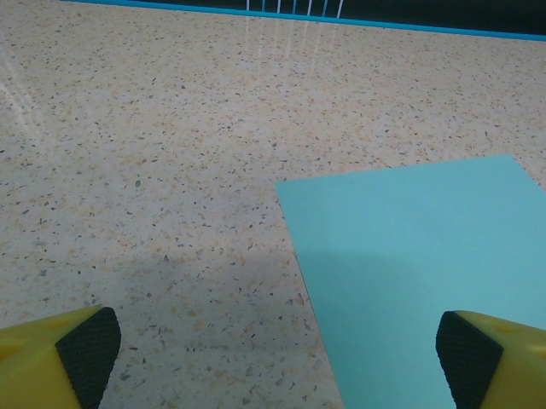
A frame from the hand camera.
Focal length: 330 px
- camera depth of the speckled bench seen at x=153, y=128 (inches): 9
- deeper of point x=409, y=141 and the sheet seen at x=418, y=273: point x=409, y=141
- camera depth of point x=342, y=169 (inches): 9
- point x=9, y=249 depth (from camera) (inches): 7
- depth of point x=424, y=146 (inches): 10
